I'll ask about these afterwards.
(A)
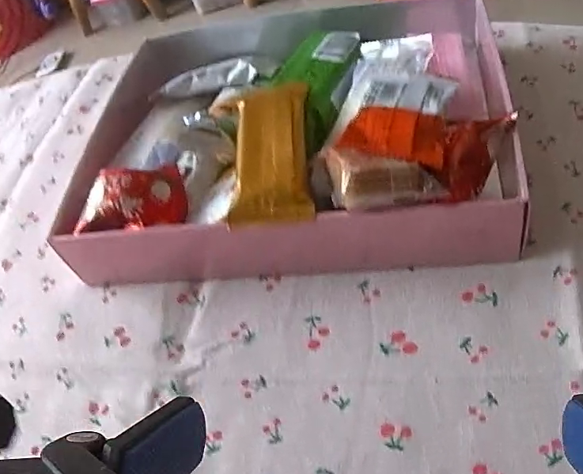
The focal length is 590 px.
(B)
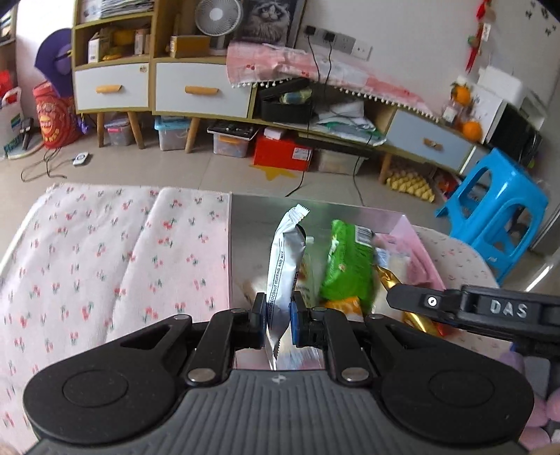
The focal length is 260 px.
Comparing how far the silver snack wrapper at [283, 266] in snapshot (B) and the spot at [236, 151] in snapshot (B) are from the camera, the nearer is the silver snack wrapper at [283, 266] in snapshot (B).
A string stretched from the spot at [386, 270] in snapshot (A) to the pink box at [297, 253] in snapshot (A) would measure 2 in.
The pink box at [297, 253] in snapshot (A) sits 12 in from the camera.
